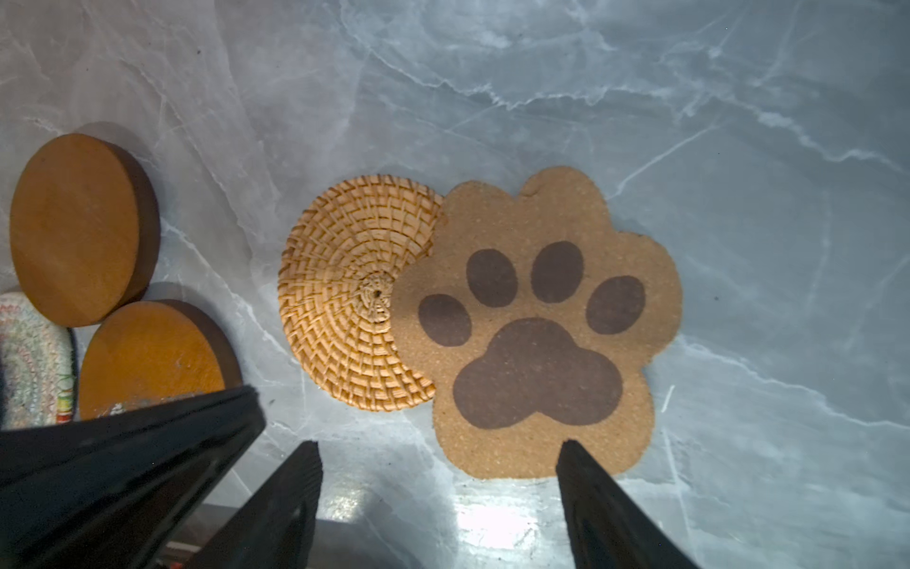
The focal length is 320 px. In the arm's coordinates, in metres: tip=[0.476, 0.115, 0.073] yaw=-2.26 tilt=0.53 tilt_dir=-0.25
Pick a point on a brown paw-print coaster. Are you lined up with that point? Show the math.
Brown paw-print coaster: at (538, 309)
Spot straight below the gripper: (466, 399)
Error right in the picture ≈ 0.031 m
Error up in the picture ≈ 0.037 m
Picture right, in the arm's axes = (cos(yaw), sin(yaw)) = (cos(-2.26), sin(-2.26)) = (-0.636, -0.772)
Picture up, in the arm's axes = (-sin(yaw), cos(yaw)) = (0.772, -0.636)
Move = error right * picture right + error up * picture up = 0.031 * (-0.636, -0.772) + 0.037 * (0.772, -0.636) = (0.009, -0.047) m
Target = tip + move = (0.476, 0.115) + (0.009, -0.047) = (0.485, 0.068) m
Distance to move = sqrt(0.009^2 + (-0.047)^2) = 0.048 m
Lined up (within 0.02 m)? 0.048 >= 0.02, so no
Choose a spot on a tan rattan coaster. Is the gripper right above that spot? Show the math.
Tan rattan coaster: at (361, 234)
Spot straight below the gripper: (466, 399)
Error right in the picture ≈ -0.051 m
Error up in the picture ≈ 0.070 m
Picture right, in the arm's axes = (cos(yaw), sin(yaw)) = (cos(-2.26), sin(-2.26)) = (-0.636, -0.772)
Picture up, in the arm's axes = (-sin(yaw), cos(yaw)) = (0.772, -0.636)
Move = error right * picture right + error up * picture up = -0.051 * (-0.636, -0.772) + 0.070 * (0.772, -0.636) = (0.086, -0.005) m
Target = tip + move = (0.476, 0.115) + (0.086, -0.005) = (0.562, 0.110) m
Distance to move = sqrt(0.086^2 + (-0.005)^2) = 0.086 m
Lined up (within 0.02 m)? 0.086 >= 0.02, so no
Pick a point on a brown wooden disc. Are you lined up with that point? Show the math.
Brown wooden disc: at (83, 212)
Spot straight below the gripper: (466, 399)
Error right in the picture ≈ -0.230 m
Error up in the picture ≈ 0.087 m
Picture right, in the arm's axes = (cos(yaw), sin(yaw)) = (cos(-2.26), sin(-2.26)) = (-0.636, -0.772)
Picture up, in the arm's axes = (-sin(yaw), cos(yaw)) = (0.772, -0.636)
Move = error right * picture right + error up * picture up = -0.230 * (-0.636, -0.772) + 0.087 * (0.772, -0.636) = (0.213, 0.122) m
Target = tip + move = (0.476, 0.115) + (0.213, 0.122) = (0.689, 0.237) m
Distance to move = sqrt(0.213^2 + 0.122^2) = 0.245 m
Lined up (within 0.02 m)? 0.245 >= 0.02, so no
